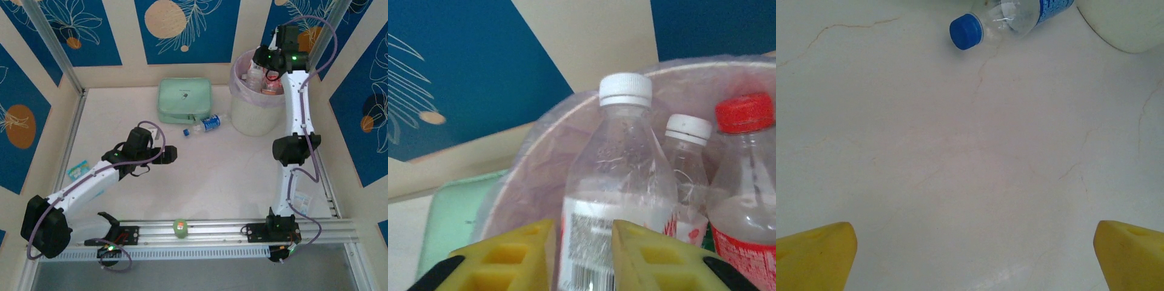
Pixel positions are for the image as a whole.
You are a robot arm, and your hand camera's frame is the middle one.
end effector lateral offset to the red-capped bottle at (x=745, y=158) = right by 10.2 centimeters
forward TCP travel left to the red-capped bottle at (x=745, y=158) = 6.1 centimeters
